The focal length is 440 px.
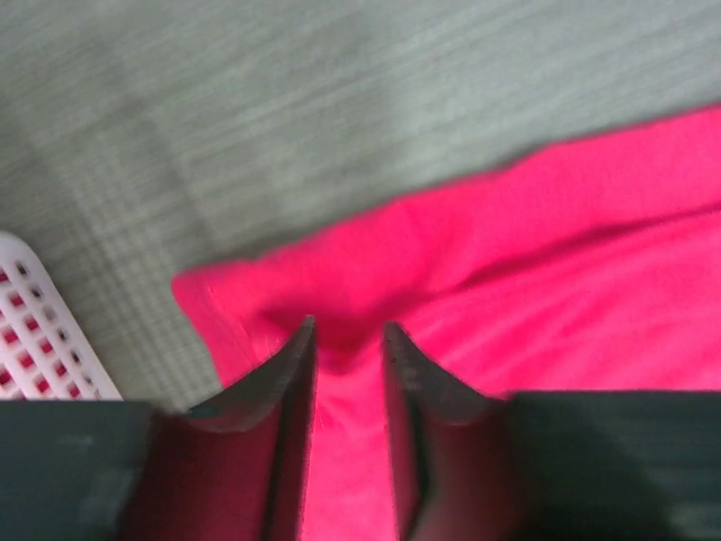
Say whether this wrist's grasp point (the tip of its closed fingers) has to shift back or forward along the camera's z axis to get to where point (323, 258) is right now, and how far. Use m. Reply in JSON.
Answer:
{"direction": "forward", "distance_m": 0.042}

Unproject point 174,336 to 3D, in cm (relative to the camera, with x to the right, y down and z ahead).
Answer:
(-8.9, 3.0, 20.8)

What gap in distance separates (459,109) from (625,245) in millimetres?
87

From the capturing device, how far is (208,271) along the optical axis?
196 millimetres

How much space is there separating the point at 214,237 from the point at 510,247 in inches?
4.99

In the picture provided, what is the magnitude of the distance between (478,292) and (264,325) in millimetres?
95

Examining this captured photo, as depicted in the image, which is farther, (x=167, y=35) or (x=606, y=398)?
(x=167, y=35)

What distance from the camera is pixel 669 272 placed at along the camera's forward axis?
0.183 m

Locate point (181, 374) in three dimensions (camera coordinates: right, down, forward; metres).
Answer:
(-0.087, 0.049, 0.214)

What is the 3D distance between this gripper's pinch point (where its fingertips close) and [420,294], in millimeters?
53

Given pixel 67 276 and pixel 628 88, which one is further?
pixel 67 276

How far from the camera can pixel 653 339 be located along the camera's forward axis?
7.62 inches

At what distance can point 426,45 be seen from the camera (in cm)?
16.7

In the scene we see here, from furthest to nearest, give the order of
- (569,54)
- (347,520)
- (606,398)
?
(347,520) → (569,54) → (606,398)

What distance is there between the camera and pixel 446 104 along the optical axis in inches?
6.79

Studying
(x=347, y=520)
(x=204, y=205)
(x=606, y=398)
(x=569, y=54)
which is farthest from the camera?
(x=347, y=520)

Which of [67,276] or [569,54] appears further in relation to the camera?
[67,276]

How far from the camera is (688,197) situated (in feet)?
0.569

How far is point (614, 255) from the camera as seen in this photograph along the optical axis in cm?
18.1

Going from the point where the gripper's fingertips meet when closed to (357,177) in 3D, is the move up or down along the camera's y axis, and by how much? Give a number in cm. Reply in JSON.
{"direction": "up", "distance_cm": 5.7}

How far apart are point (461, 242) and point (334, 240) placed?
53 mm

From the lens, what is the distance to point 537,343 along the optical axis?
196mm

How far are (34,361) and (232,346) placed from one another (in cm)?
7.5

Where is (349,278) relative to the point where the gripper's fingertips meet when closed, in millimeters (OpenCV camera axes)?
(-2, -16, 44)

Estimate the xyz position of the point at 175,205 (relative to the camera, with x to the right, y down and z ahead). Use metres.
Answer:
(-0.080, -0.029, 0.190)

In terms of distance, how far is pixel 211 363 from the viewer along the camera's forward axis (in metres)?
0.211

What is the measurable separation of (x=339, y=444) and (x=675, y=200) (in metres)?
0.182
